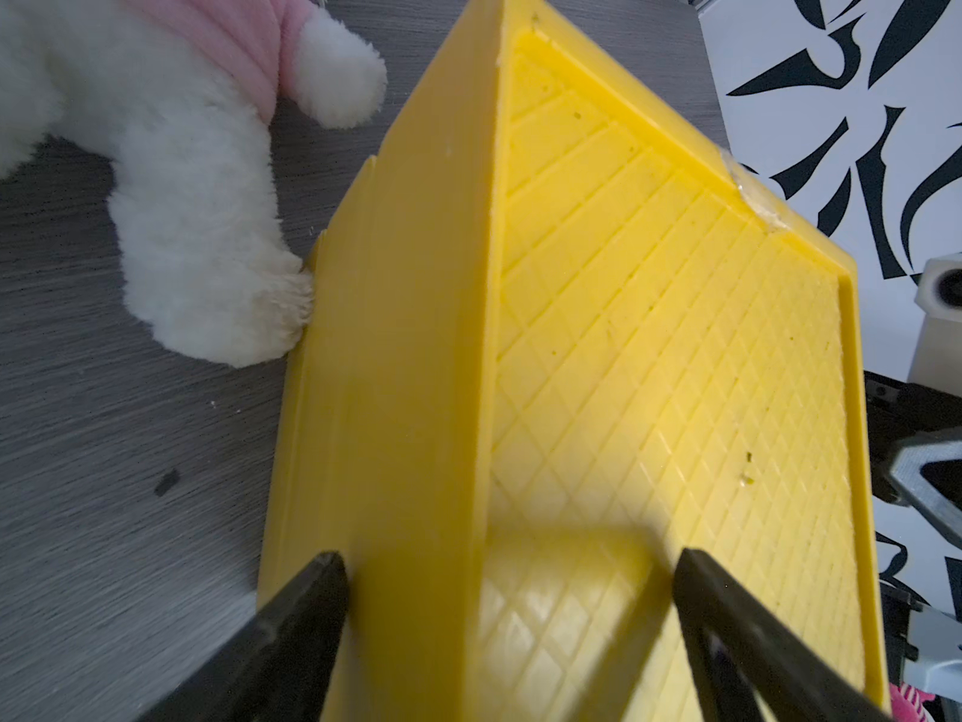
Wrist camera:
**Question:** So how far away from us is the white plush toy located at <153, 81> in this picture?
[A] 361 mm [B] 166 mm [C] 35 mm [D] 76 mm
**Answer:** [B]

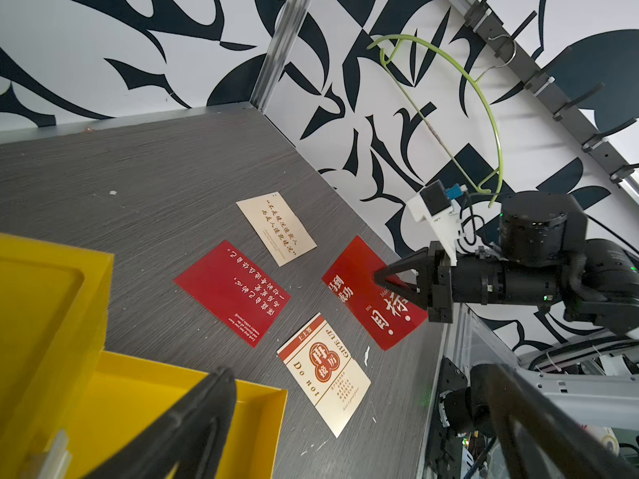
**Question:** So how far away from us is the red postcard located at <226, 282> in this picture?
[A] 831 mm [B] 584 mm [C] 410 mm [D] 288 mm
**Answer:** [C]

